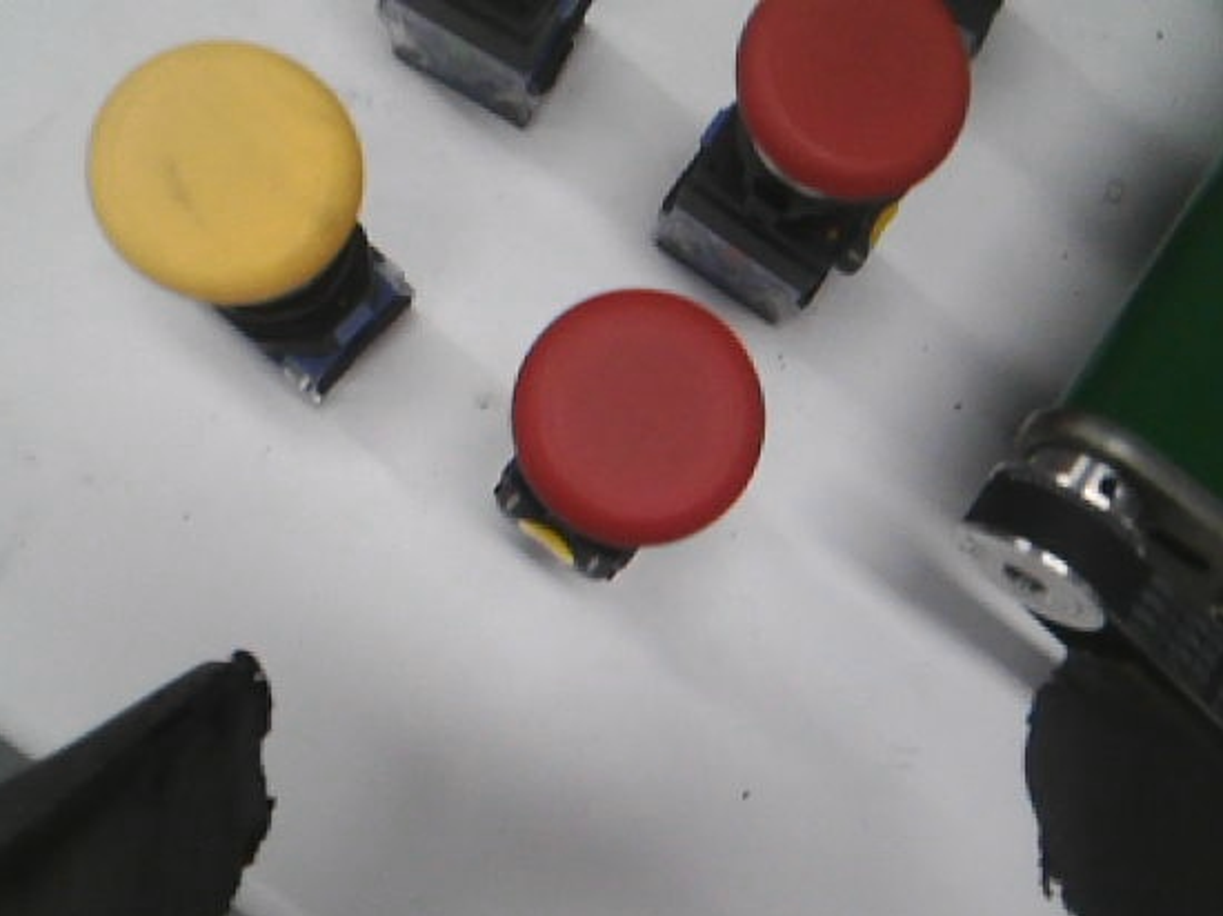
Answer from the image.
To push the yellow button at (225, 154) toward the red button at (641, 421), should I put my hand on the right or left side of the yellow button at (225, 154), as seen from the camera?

left

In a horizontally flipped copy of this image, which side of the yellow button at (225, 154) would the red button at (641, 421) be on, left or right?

left

